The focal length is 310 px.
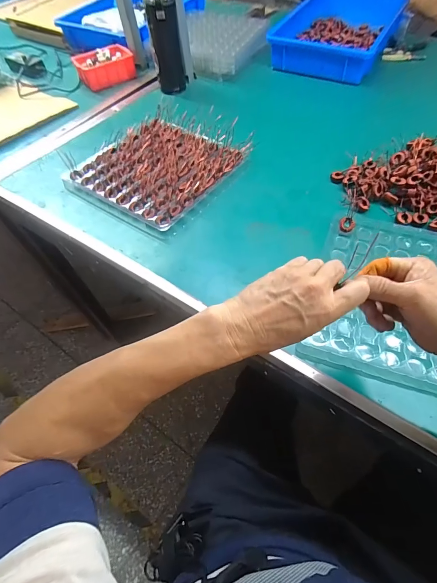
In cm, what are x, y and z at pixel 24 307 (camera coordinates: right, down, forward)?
(-88.1, 8.9, 148.2)

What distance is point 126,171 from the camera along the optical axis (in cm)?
69.0

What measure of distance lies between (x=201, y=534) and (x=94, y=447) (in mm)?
275

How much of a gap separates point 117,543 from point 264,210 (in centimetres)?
100.6

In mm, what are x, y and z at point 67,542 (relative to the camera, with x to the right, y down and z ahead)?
(-97, 163, 191)

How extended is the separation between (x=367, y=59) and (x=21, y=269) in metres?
1.602

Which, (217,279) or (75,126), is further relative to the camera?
(75,126)

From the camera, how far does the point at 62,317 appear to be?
1.376 meters

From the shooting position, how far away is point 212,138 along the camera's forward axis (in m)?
0.714

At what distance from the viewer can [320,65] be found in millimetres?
873

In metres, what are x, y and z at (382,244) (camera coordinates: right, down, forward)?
(0.286, -0.078, 0.523)

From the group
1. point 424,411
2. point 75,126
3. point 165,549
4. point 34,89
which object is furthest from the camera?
point 34,89

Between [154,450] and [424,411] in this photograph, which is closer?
[424,411]

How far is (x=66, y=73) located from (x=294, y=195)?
0.854 m

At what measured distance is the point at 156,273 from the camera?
0.534m

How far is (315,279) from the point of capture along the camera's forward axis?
26.7 cm

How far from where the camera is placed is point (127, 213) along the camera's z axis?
61.2 centimetres

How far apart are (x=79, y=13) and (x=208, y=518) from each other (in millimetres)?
1446

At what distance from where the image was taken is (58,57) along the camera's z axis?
108.3cm

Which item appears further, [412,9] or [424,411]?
[412,9]

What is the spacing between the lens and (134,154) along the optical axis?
714 mm

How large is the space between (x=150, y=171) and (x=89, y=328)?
886 mm

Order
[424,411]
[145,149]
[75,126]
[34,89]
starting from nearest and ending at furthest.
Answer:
[424,411] < [145,149] < [75,126] < [34,89]
